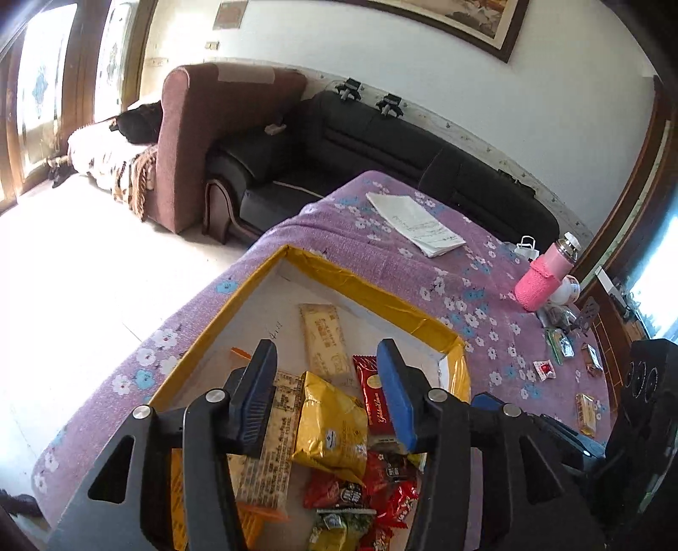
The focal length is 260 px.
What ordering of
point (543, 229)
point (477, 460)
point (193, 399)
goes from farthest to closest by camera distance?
point (543, 229) > point (477, 460) > point (193, 399)

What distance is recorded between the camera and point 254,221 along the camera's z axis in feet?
3.839

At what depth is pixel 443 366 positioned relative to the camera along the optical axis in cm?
26.2

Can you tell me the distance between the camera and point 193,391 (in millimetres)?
163

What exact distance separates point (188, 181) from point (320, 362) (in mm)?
1246

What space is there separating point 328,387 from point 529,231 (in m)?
1.656

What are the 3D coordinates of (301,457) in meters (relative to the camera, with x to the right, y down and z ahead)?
(-0.015, 0.106, 0.127)

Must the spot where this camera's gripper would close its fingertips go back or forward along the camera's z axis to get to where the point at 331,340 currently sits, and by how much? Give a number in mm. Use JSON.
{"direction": "forward", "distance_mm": 106}

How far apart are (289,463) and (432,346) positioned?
20.1 centimetres

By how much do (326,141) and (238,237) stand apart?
73.5 cm

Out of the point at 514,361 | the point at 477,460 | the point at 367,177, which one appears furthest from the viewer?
the point at 367,177

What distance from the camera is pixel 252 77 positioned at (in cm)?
98.1

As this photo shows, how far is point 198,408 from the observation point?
68 millimetres

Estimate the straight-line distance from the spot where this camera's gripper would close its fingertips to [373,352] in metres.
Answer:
0.138

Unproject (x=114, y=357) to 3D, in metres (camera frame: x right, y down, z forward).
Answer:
(-0.847, 0.317, 0.754)

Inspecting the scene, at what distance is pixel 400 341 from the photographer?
27.3 cm

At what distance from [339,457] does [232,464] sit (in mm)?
66

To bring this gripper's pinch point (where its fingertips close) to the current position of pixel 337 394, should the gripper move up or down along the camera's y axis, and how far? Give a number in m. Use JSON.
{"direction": "down", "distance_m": 0.051}

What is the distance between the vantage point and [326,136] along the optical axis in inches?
53.61

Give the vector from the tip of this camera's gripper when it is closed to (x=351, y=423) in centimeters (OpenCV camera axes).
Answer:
(1.8, 6.7, 3.2)

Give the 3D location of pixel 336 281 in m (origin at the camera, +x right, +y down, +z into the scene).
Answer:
(0.010, 0.003, 0.267)

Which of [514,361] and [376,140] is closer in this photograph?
[514,361]

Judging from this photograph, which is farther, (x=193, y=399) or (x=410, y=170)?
(x=410, y=170)

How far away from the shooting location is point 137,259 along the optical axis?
1.096 metres

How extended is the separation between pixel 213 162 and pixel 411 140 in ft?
3.484

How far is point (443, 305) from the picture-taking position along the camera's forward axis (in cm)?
35.4

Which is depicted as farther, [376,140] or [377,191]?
[376,140]
